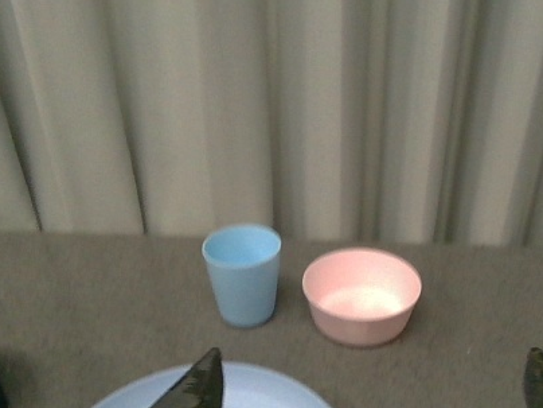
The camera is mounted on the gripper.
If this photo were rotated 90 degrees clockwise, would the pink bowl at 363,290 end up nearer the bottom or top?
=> bottom
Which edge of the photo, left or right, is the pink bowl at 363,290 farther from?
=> left
